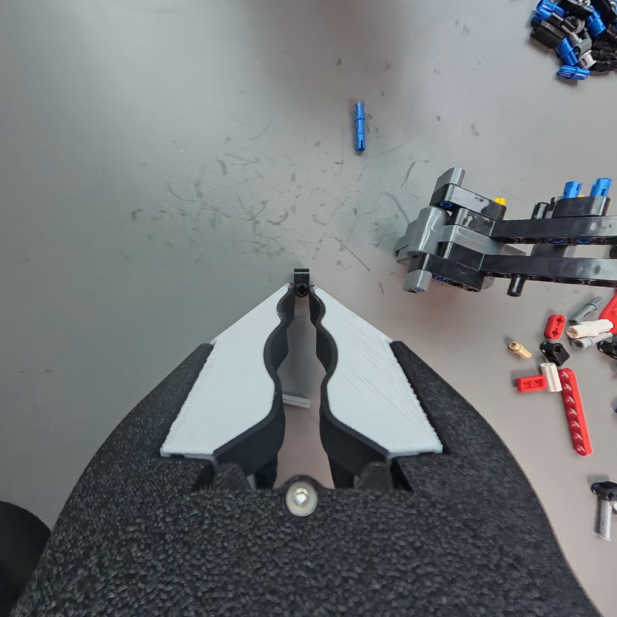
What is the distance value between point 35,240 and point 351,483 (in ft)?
0.679

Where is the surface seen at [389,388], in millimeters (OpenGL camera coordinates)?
(23, -23, -79)

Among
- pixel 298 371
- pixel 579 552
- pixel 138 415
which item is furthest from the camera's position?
pixel 579 552

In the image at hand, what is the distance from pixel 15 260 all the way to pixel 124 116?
88 millimetres

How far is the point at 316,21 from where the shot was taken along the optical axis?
0.157 metres

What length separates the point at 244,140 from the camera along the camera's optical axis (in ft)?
0.498

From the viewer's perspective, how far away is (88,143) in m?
0.141

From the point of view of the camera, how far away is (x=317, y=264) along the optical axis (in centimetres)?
15.7

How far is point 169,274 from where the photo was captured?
5.76 inches

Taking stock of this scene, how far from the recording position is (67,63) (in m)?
0.140

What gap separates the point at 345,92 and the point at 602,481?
28.5cm

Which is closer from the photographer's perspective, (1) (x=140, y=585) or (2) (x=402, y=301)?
(1) (x=140, y=585)

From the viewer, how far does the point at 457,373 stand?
0.168 meters

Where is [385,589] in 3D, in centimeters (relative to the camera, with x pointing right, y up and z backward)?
(1.1, -4.1, -4.0)

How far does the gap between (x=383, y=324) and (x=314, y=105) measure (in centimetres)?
12.6

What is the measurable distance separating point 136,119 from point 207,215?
58 mm

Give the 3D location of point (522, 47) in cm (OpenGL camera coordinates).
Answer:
(12.6, 15.3, -17.4)

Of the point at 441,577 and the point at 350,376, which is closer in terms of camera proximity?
the point at 441,577

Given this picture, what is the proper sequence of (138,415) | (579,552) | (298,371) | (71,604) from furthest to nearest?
(579,552)
(298,371)
(138,415)
(71,604)

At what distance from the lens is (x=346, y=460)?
0.072m

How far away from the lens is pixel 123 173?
143 mm

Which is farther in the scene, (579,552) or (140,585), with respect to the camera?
(579,552)

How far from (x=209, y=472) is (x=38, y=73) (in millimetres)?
199
